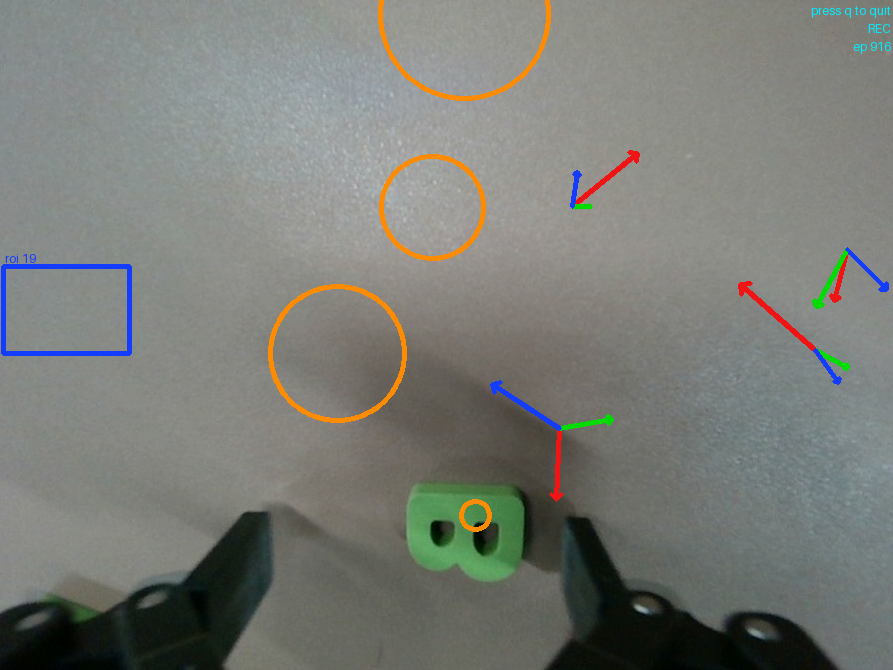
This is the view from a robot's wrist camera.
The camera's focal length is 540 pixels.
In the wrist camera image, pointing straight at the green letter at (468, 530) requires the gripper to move up.
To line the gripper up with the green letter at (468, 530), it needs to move 15 mm right.
